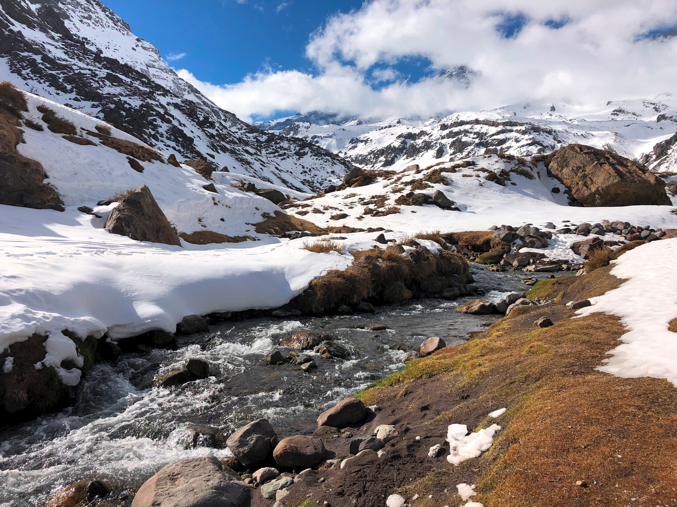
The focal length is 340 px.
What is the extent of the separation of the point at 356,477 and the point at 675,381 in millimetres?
4156

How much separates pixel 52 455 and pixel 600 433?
8266 millimetres

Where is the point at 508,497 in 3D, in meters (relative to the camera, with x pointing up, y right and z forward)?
(-2.24, 1.55, 3.09)

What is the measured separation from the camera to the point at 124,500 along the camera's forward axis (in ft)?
16.5

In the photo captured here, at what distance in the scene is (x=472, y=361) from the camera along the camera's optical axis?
280 inches

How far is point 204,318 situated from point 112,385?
4079 mm

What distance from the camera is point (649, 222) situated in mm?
31250

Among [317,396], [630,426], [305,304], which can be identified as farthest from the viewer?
[305,304]

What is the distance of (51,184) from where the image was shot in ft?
60.0

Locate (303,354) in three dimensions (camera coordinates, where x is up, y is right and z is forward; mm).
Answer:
(-2993, -1034, 10016)

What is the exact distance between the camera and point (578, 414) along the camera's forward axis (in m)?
3.92

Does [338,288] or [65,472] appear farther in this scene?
[338,288]

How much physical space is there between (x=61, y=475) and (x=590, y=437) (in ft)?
24.7

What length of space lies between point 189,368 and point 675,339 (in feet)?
32.6

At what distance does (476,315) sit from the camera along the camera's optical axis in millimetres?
14164

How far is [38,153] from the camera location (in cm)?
1911

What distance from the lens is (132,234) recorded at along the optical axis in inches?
637

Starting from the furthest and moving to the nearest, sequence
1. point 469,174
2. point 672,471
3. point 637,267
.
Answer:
point 469,174
point 637,267
point 672,471

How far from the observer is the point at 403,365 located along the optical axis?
9.30 meters

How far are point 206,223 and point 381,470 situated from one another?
22.6m

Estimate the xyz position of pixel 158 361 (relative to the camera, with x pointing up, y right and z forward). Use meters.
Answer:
(-3.09, -5.16, 9.67)

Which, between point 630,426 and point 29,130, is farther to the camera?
point 29,130

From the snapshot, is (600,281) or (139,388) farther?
(600,281)
